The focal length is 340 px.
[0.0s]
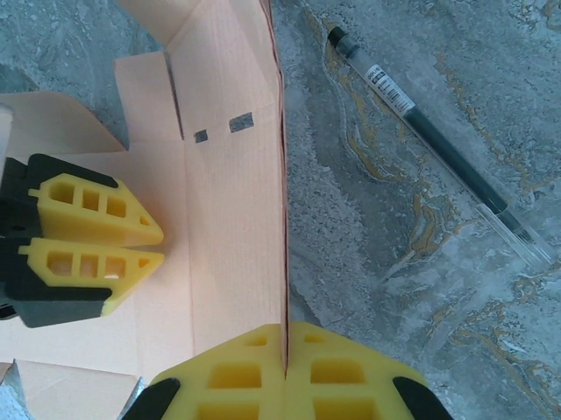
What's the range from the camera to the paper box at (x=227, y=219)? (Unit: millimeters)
164 mm

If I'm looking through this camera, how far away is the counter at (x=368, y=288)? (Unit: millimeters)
174 mm

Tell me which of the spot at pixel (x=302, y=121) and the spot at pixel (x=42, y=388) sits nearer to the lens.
the spot at pixel (x=302, y=121)

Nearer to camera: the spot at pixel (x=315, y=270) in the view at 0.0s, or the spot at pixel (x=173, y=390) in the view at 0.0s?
the spot at pixel (x=173, y=390) in the view at 0.0s

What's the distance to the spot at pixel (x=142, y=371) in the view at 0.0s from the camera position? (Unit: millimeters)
215 mm

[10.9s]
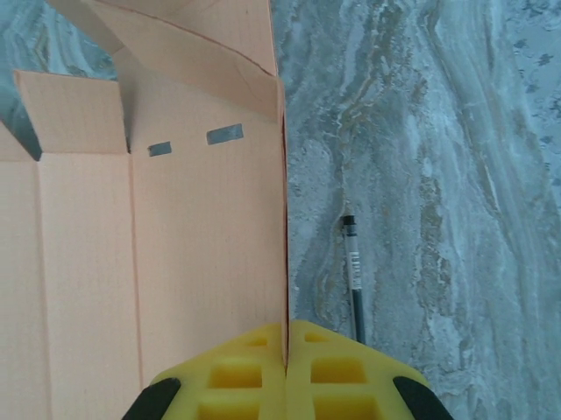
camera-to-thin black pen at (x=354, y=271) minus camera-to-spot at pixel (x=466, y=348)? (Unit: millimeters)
-54 mm

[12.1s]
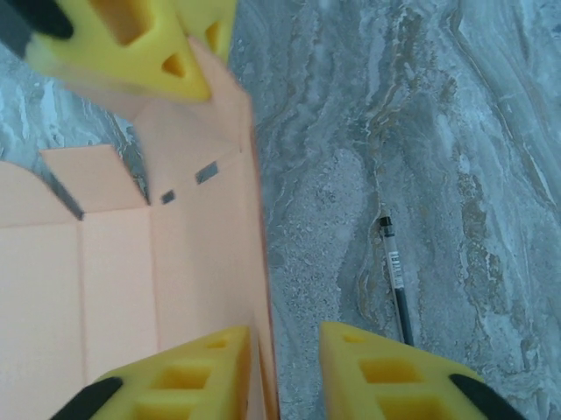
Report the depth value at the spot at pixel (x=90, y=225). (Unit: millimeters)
185 mm

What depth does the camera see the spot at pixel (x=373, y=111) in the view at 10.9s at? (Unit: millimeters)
275 mm

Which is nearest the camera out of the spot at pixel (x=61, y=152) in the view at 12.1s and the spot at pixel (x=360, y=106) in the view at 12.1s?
the spot at pixel (x=61, y=152) in the view at 12.1s

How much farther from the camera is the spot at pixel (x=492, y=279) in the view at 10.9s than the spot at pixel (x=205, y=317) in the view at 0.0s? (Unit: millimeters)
141 mm

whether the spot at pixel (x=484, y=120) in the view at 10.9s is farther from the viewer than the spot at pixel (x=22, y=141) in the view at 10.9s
yes

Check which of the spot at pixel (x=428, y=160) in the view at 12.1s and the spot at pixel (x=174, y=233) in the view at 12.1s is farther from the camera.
the spot at pixel (x=428, y=160) in the view at 12.1s

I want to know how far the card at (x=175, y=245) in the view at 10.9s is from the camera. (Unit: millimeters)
155 mm

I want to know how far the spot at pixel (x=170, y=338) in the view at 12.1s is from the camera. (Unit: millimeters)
173 mm

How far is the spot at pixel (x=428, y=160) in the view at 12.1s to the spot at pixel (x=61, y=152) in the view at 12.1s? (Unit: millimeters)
260 mm

